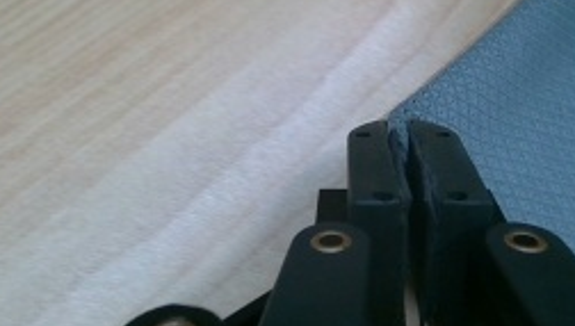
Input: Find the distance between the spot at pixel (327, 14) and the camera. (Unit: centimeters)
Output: 13.4
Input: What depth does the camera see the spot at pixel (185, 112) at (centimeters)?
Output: 12.6
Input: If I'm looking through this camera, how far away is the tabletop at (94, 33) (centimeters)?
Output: 13.7
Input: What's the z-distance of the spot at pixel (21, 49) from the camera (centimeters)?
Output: 13.7
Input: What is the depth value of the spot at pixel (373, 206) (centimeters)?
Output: 7.5
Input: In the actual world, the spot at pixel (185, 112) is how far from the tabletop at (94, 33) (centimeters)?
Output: 3.6
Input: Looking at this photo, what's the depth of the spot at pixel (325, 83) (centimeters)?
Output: 12.6
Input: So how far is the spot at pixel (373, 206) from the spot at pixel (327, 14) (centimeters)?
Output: 7.6
